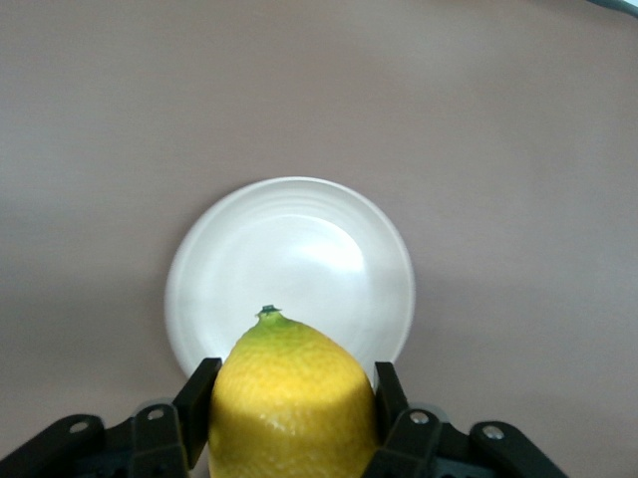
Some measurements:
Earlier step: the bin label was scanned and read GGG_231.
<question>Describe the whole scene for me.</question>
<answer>A black two-fingered gripper holds a yellow lemon with a greenish tip at the bottom of the view. Behind it, a round white dish sits on a plain greyish-beige surface. A small part of some other object shows in the top right corner.</answer>
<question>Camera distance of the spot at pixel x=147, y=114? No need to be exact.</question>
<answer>The photo places the spot at pixel x=147, y=114 at a depth of 29 centimetres.</answer>
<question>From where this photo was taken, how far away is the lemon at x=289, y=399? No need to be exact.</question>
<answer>The distance between the lens and the lemon at x=289, y=399 is 12 centimetres.</answer>
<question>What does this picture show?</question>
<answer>It shows a black gripper holding a lemon in front of a white dish on a plain surface.</answer>
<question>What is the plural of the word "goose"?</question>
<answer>The plural of "goose" is "geese".</answer>
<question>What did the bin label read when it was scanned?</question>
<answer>GGG_231</answer>
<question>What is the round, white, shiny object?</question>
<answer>It is a white plate or shallow dish.</answer>
